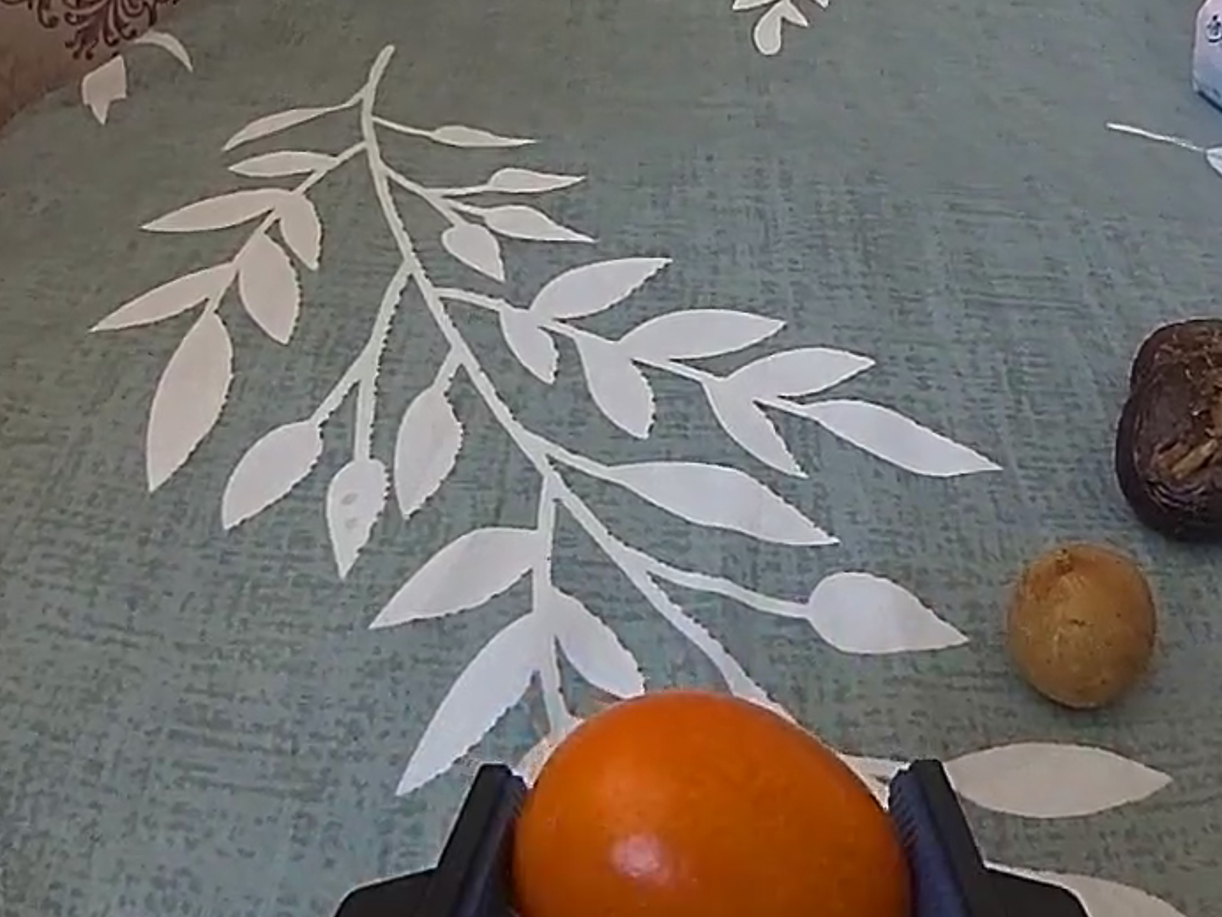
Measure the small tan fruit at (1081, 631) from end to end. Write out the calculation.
Actual span ~ 2.9 cm
Edge pixels: (1081, 543), (1081, 711)
Span in pixels = 711 - 543 = 168 px
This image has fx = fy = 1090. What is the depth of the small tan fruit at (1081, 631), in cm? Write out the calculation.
Depth = focal length * actual span / span in pixels = 1090 * 2.9 / 168 = 18.8 cm
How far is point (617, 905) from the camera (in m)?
0.097
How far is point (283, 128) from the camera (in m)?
0.312
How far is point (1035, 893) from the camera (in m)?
0.096
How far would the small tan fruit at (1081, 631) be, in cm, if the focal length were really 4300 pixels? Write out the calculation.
Depth = focal length * actual span / span in pixels = 4300 * 2.9 / 168 = 74.2 cm
